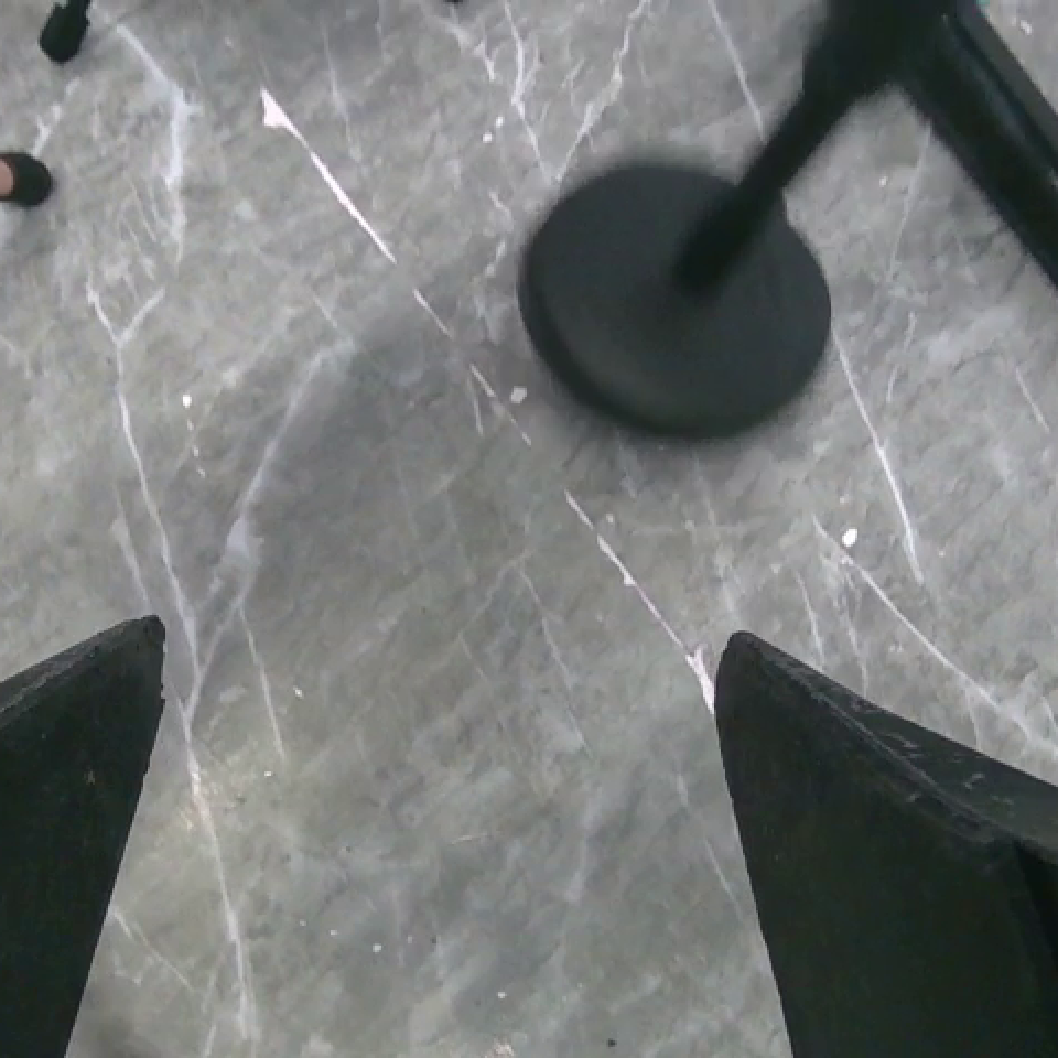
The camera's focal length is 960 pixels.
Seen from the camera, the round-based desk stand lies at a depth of 314 millimeters.
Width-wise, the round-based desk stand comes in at 107 millimeters.
